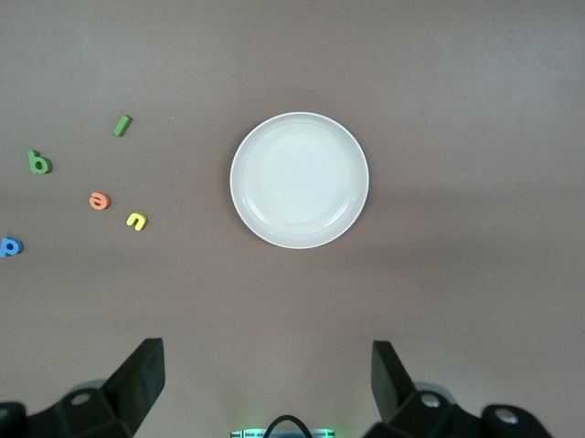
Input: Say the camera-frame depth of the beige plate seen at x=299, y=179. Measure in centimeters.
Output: 52.2
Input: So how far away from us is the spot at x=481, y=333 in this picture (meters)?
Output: 0.611
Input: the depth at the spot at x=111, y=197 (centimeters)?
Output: 52.6
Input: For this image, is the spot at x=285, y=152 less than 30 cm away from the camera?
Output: no
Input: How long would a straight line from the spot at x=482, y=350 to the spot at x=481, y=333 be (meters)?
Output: 0.037
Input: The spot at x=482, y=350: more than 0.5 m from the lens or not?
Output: yes
